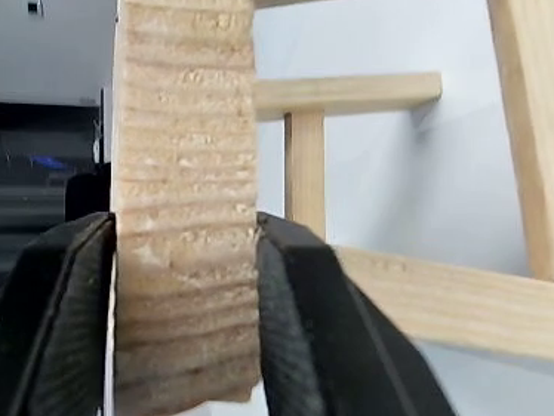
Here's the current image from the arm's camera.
Input: Where along the depth axis is the board at pixel (x=184, y=40), counting from the camera? Round it. Spell it out.
Output: four inches
Input: Let me know how far beyond point (x=88, y=403) point (x=191, y=99) sits along the viewing direction. Round it. Spell it out.
Output: one inch
Input: Depth to point (x=237, y=320), please. Round it. Spell it out.
Output: four inches
Input: Please tell me the depth of point (x=291, y=224) as seen from the camera. Round it. Spell it out.
Output: four inches
